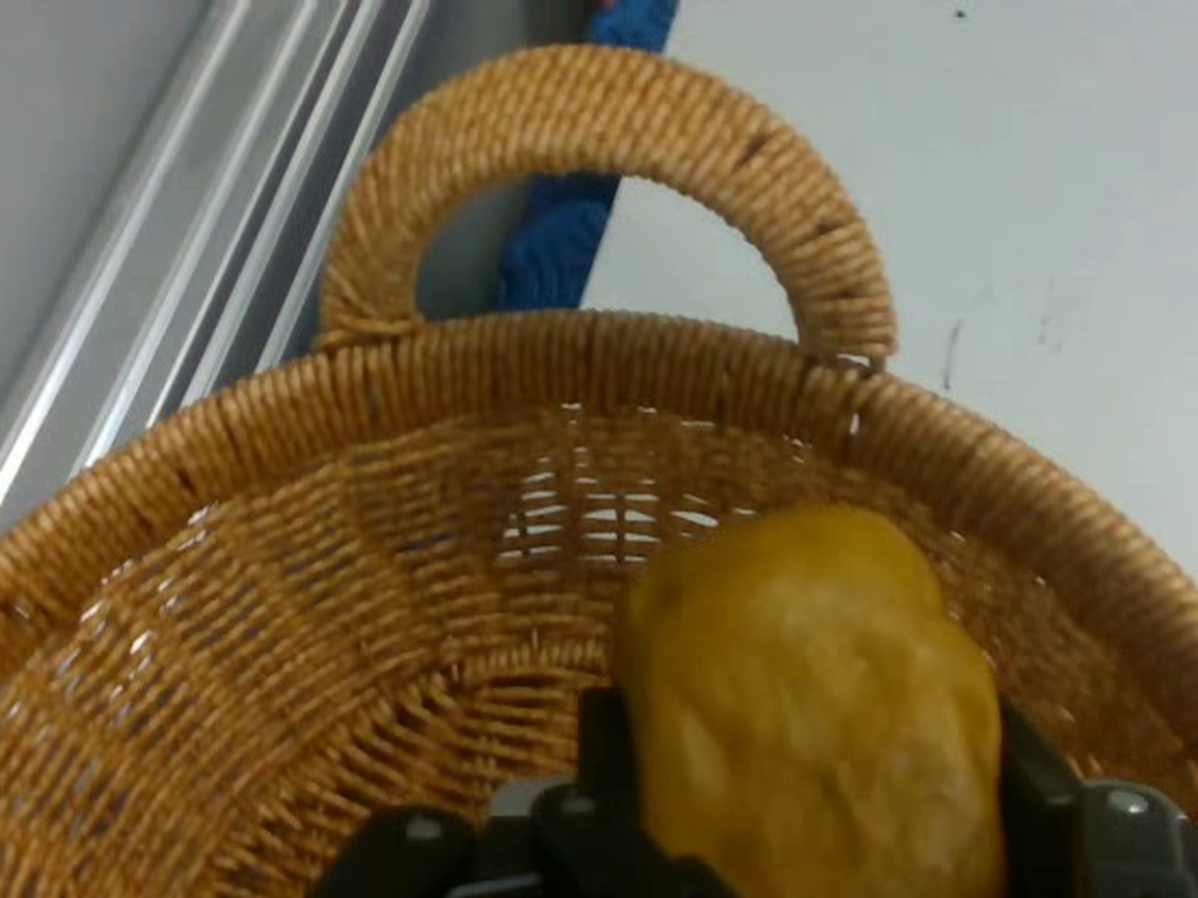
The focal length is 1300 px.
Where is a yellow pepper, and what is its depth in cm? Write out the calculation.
Position in the image: (821, 737)
Edges: (635, 737), (999, 726)
Size in the image = sqrt((999 - 635)^2 + (737 - 726)^2) = 364 px
True size ≈ 4.2 cm
Distance from the camera = focal length * true size / size in the image = 1300 * 4.2 / 364 = 15.0 cm
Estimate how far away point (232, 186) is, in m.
0.47
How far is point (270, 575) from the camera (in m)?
0.28
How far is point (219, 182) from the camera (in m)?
0.47
